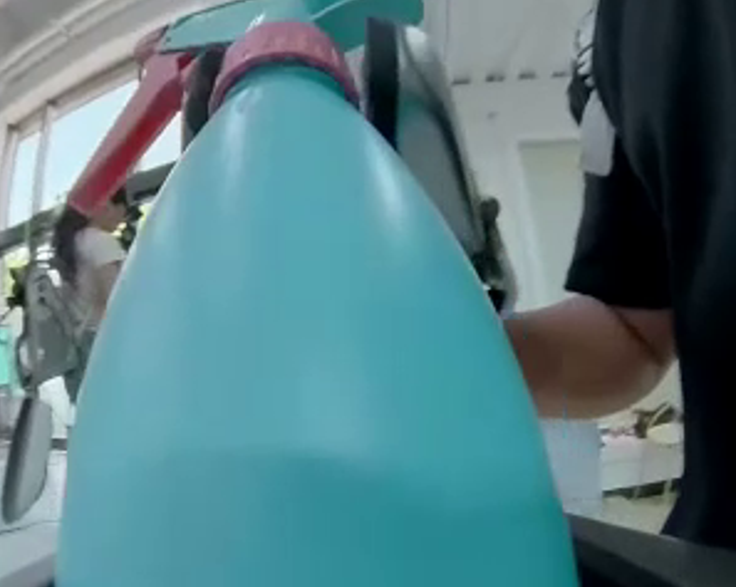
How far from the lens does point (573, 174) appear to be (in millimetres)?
2561

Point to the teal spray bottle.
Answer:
(313, 452)

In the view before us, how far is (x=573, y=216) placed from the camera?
252.4cm

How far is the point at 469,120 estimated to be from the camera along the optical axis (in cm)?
258.1

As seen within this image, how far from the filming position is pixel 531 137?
100.04 inches

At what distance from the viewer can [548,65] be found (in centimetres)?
219.2

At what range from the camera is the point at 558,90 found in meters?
2.434

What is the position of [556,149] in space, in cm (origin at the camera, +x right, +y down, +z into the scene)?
(137.4, -106.3, 257.8)

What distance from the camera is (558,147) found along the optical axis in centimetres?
257.9

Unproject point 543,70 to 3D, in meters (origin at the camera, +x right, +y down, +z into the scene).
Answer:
(1.172, -1.485, 2.247)

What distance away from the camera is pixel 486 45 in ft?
6.719
